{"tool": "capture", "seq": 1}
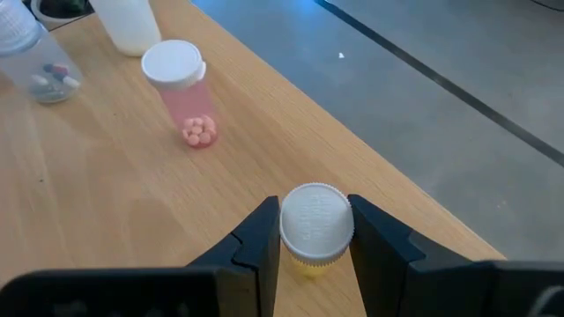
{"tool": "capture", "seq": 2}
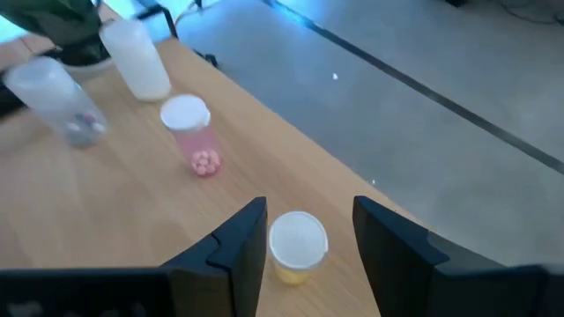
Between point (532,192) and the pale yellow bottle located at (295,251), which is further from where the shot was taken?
point (532,192)

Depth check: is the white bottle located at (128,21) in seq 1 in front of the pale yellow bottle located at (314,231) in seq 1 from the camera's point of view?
no

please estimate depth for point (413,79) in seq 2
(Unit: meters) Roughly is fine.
1.7

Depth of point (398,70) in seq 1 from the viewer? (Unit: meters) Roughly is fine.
1.6

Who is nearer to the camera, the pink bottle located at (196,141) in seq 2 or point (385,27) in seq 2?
pink bottle located at (196,141) in seq 2

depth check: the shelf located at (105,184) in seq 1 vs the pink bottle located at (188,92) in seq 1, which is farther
shelf

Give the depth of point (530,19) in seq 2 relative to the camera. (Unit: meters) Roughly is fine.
2.1

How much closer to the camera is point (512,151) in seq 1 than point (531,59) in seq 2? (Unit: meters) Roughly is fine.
0.5

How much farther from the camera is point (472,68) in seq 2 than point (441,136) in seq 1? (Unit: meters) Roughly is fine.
0.4

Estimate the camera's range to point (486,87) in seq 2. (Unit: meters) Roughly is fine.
1.7

